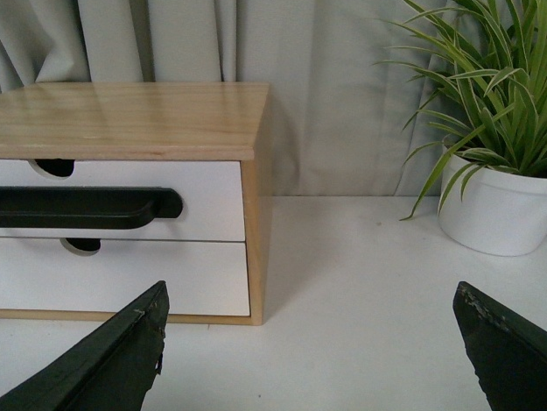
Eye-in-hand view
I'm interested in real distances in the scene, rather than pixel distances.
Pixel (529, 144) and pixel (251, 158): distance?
35.8 centimetres
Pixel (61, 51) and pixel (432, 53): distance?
50.1 centimetres
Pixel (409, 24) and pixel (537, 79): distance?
17.0 centimetres
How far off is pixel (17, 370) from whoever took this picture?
33.7 centimetres
